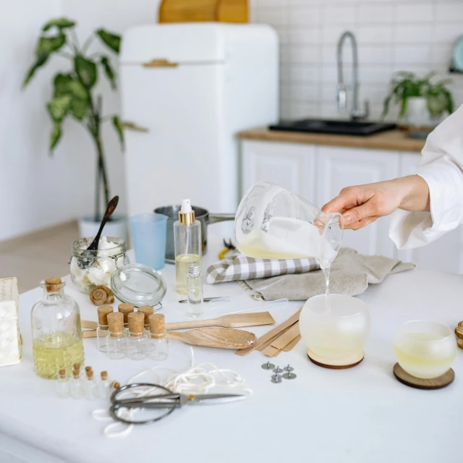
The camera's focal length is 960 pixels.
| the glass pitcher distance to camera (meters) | 1.5 |
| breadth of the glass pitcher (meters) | 0.1 |
